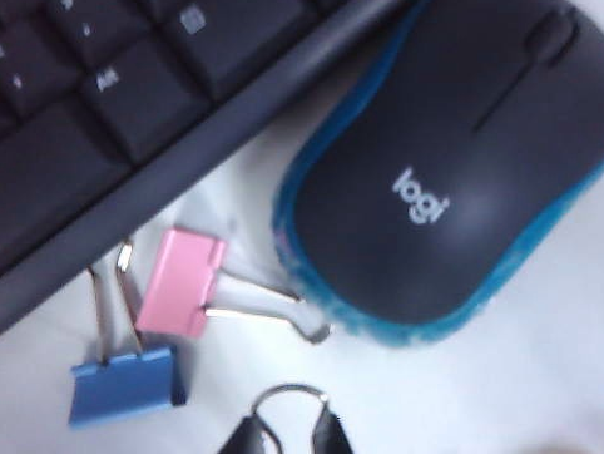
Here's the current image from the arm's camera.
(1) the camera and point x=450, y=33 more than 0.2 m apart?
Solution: no
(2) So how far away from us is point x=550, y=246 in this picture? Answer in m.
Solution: 0.144 m
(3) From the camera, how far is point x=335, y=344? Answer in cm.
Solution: 14.8 cm
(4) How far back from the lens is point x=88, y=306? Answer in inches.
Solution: 6.0 in
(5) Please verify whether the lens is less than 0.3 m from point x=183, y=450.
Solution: yes
